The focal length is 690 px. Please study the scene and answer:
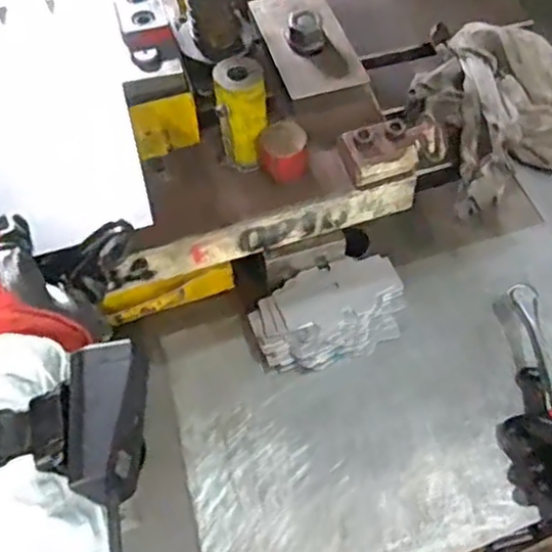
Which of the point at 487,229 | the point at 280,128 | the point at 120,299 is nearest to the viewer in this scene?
the point at 280,128

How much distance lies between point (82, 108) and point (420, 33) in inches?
20.90

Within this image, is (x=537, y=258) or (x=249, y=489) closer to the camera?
(x=249, y=489)

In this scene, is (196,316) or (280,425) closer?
(280,425)

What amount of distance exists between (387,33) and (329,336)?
18.84 inches

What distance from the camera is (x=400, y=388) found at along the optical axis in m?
0.658

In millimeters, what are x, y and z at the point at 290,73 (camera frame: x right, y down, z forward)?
(14, -196, 652)

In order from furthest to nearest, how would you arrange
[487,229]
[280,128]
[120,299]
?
[487,229], [120,299], [280,128]

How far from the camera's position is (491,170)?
767 mm

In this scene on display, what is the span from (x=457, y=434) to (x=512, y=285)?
161 mm

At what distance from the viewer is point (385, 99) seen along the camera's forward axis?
0.850 metres

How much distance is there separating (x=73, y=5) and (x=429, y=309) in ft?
1.417

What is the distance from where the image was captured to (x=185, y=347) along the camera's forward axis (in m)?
0.684

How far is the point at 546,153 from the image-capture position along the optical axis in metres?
0.759

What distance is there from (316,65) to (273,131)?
117mm

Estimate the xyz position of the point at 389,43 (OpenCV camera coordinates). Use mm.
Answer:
(153, -315, 890)

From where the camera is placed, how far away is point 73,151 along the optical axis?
535 mm

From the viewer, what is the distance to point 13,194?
516 mm

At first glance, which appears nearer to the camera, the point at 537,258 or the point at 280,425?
the point at 280,425

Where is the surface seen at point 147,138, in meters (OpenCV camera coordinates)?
(-0.109, -0.122, 0.614)

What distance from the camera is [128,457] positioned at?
1.167 feet

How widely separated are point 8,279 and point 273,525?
30.6 centimetres

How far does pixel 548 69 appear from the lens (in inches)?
31.07
